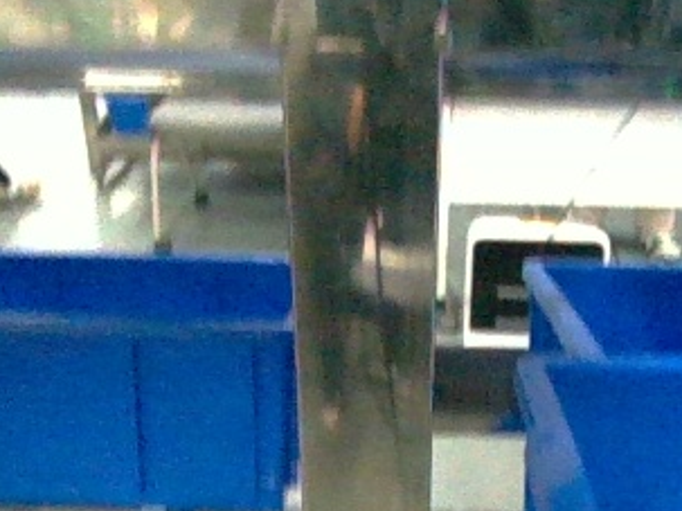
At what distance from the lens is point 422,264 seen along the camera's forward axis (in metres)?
0.228

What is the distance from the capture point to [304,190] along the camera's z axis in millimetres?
223

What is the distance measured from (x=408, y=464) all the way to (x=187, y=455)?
1.815ft

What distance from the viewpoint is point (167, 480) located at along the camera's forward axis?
0.776 m

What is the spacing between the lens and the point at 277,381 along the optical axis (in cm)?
74.8

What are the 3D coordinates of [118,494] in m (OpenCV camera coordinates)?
(-0.193, 0.208, 0.783)

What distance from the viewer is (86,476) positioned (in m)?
0.784

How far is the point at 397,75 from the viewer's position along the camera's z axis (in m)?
0.210

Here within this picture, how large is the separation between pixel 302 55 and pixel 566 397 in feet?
1.399

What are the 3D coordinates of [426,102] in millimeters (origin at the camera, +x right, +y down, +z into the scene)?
(20, -35, 212)

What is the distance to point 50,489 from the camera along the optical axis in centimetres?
79.3

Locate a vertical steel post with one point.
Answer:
(361, 374)

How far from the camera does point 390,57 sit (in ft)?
0.683
